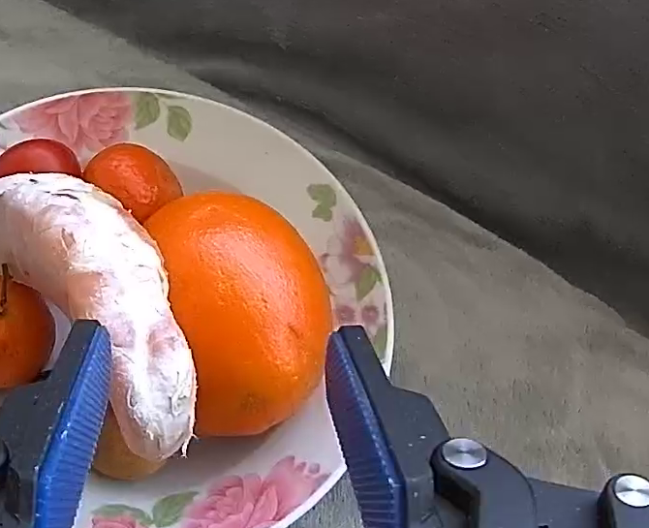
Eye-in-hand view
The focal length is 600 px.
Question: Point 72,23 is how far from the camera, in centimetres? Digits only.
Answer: 27.5

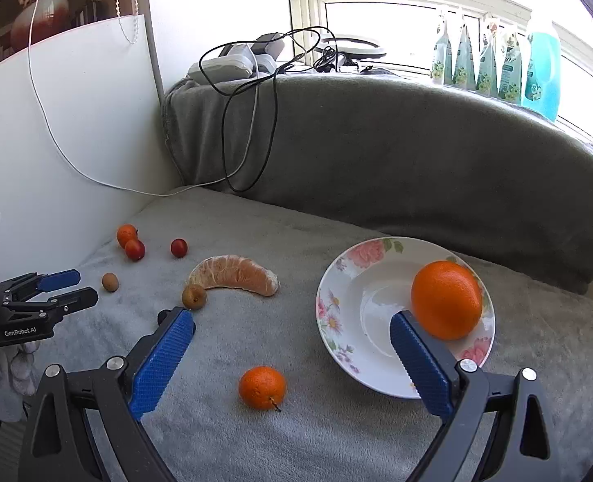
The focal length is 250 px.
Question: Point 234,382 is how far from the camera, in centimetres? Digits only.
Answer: 19.2

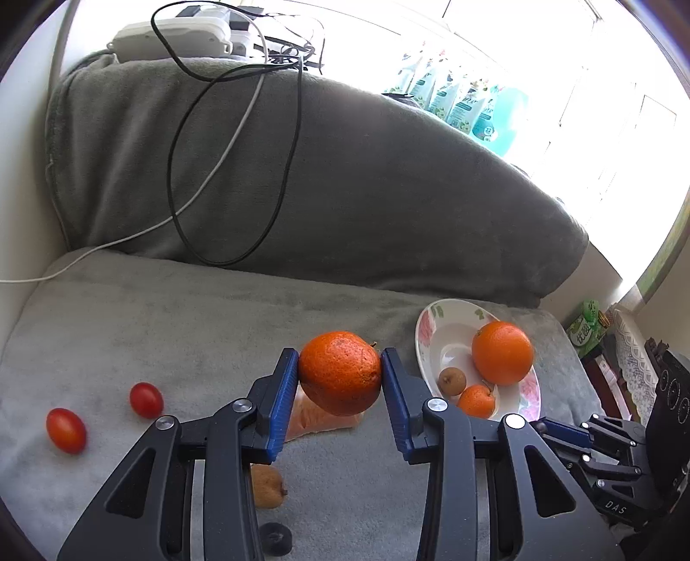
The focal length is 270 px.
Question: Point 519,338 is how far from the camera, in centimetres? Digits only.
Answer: 22.2

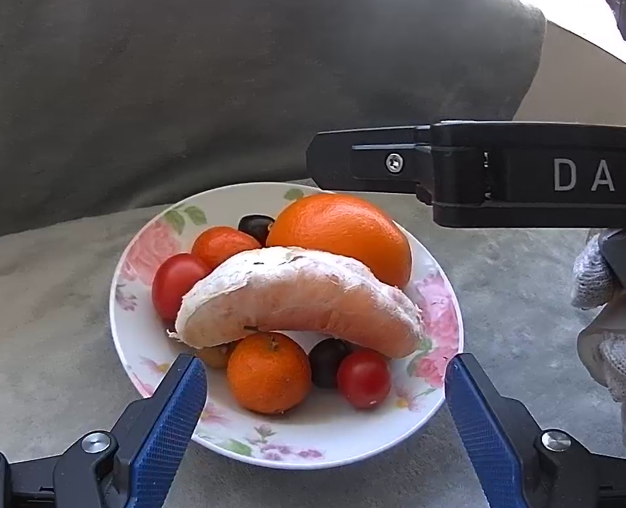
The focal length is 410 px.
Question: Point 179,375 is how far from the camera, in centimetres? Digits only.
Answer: 10.4

